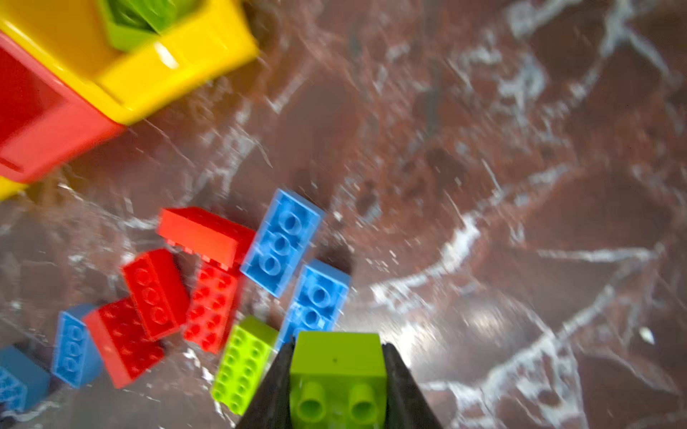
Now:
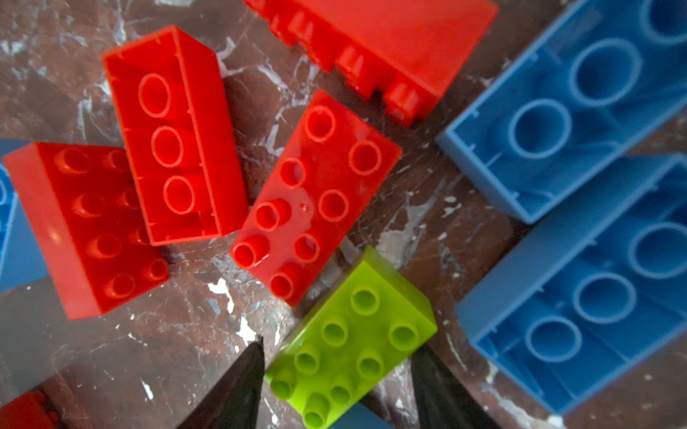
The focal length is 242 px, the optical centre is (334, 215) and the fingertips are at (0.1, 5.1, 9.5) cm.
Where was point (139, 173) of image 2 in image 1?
[140, 309]
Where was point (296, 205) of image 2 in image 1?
[204, 306]
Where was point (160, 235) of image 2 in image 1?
[153, 335]
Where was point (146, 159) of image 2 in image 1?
[143, 303]
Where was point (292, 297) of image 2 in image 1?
[211, 347]
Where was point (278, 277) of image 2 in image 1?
[204, 341]
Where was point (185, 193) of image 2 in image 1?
[162, 314]
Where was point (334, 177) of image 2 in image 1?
[214, 292]
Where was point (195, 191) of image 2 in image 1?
[166, 312]
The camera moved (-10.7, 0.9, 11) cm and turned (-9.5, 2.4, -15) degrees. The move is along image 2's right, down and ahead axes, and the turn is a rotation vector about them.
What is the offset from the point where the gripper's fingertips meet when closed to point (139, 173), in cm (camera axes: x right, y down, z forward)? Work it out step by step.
In image 1: (140, 309)
Lens distortion: small, but non-square pixels can throw off triangulation
Estimated depth ~ 8.9 cm
Right of the camera = (x - centre x) * depth / focal length = (139 - 334) * 8.9 / 242 = -7.2 cm
Down from the camera = (y - centre y) * depth / focal length = (173 - 215) * 8.9 / 242 = -1.5 cm
Offset = (right, down, depth) - fingertips = (-7.2, -1.5, 8.9) - (0.1, 5.1, 9.5) = (-7.3, -6.6, -0.6) cm
Would closing now pinch that exact spot? no
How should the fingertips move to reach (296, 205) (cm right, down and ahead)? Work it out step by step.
In image 1: (204, 306)
Lens distortion: small
Without the rotation = (204, 306) rotated by (9.5, -2.4, 15) degrees = (182, 228)
Shift in x = 182 - 296 = -114 px
Pixels from centre = 182 - 334 = -152 px
Depth = (focal length * move right - pixels from centre * move ahead) / shift = (242 * (-10.7) - (-152) * 11) / (-114) = (-2589.4 - (-1672)) / (-114) = -917.4 / (-114) = 8.0 cm
Right of the camera = (x - centre x) * depth / focal length = (296 - 334) * 8.0 / 242 = -1.3 cm
Down from the camera = (y - centre y) * depth / focal length = (205 - 215) * 8.0 / 242 = -0.3 cm
Offset = (right, down, depth) - fingertips = (-1.3, -0.3, 8.0) - (0.1, 5.1, 9.5) = (-1.4, -5.4, -1.5) cm
Would closing now pinch that exact spot? no
